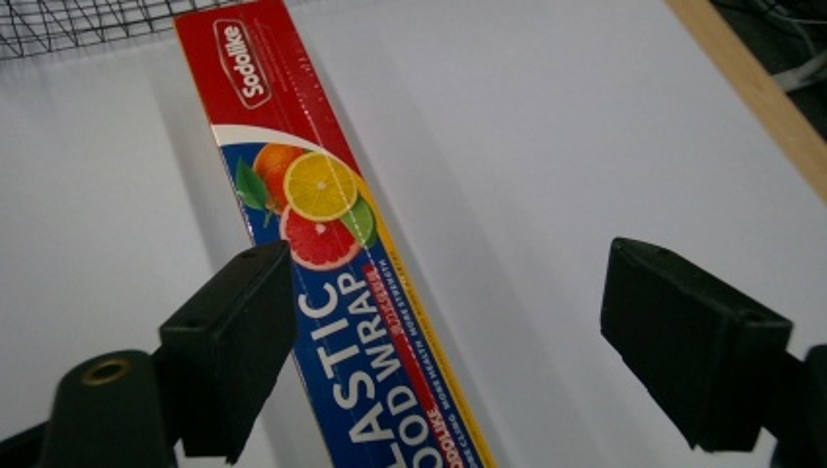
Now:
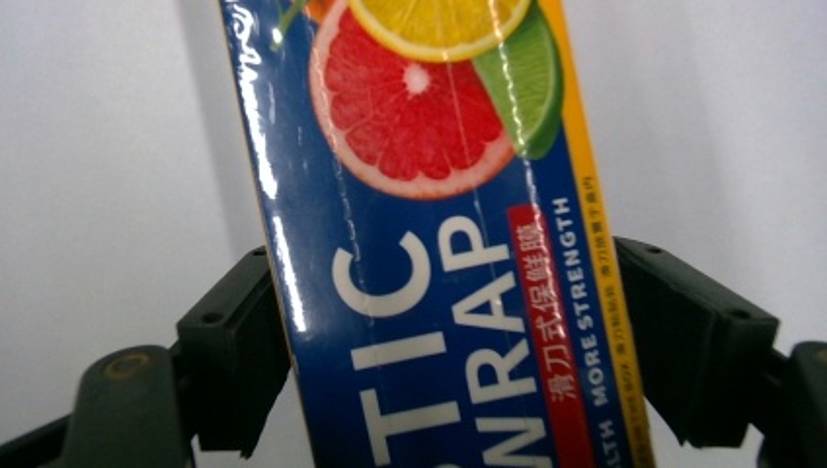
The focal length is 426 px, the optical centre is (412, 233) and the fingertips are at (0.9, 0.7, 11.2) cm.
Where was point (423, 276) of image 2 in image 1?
[334, 298]
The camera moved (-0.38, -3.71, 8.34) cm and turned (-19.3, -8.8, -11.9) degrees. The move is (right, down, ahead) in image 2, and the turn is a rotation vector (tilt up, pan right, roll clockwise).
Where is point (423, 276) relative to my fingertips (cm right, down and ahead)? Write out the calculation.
In image 1: (334, 298)
Lens distortion: small
With the camera's turn undone = (334, 298) rotated by (19.3, 8.8, 11.9) degrees = (403, 143)
Disparity in y = 143 - 276 = -133 px
Pixels from centre = 143 - 233 = -90 px
Depth = (focal length × move down - pixels from centre × move ahead) / disparity = (426 × (-3.71) - (-90) × 8.34) / (-133) = (-1580.46 - (-750.6)) / (-133) = -829.86 / (-133) = 6.2 cm
Right of the camera = (x - centre x) × depth / focal length = (423 - 412) × 6.2 / 426 = 0.2 cm
Down from the camera = (y - centre y) × depth / focal length = (276 - 233) × 6.2 / 426 = 0.6 cm
Offset = (right, down, depth) - fingertips = (0.2, 0.6, 6.2) - (0.9, 0.7, 11.2) = (-0.7, -0.1, -5.0) cm
Is that point where the fingertips would close? maybe
